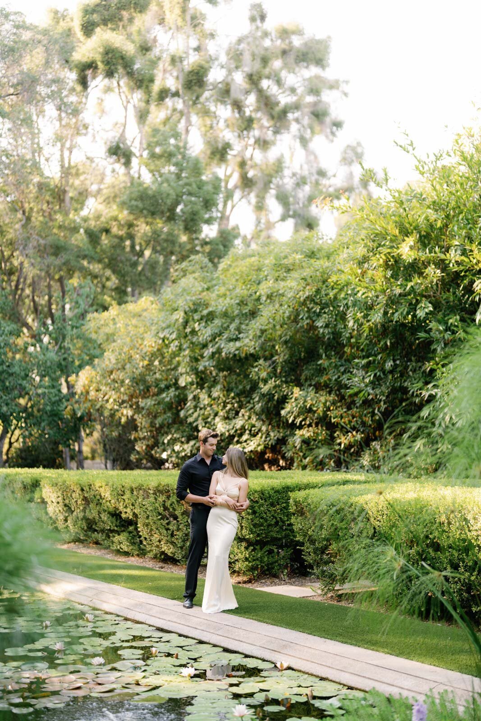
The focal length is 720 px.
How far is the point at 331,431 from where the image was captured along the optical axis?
42.1ft

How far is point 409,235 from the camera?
10.3 m

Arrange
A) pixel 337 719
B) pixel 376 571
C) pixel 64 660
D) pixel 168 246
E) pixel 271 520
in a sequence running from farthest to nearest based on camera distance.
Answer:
pixel 168 246
pixel 271 520
pixel 64 660
pixel 376 571
pixel 337 719

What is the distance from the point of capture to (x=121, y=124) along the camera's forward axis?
32406 millimetres

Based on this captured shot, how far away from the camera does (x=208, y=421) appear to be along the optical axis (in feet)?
52.5

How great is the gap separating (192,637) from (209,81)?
103 ft

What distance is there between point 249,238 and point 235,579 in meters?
26.7

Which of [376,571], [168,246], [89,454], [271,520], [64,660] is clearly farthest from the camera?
[89,454]

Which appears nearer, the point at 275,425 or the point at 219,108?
the point at 275,425

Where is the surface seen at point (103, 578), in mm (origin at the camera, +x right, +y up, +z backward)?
(-1852, -2945, -9742)

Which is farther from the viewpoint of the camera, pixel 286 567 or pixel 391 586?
pixel 286 567

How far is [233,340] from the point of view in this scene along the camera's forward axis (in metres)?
14.8

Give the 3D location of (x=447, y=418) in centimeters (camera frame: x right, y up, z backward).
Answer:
(125, -35, -435)

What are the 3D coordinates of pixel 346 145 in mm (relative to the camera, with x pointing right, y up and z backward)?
(5488, 11103, -37188)

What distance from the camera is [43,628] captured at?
9.31ft

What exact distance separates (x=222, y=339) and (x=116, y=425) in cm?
713

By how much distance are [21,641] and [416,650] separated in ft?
13.3

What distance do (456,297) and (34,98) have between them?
785 inches

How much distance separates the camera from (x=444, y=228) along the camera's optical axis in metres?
10.1

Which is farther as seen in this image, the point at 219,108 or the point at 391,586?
the point at 219,108

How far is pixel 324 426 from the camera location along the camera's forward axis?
1288cm

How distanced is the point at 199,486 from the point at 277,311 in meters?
5.78

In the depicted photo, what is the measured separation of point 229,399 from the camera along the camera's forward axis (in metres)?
15.6
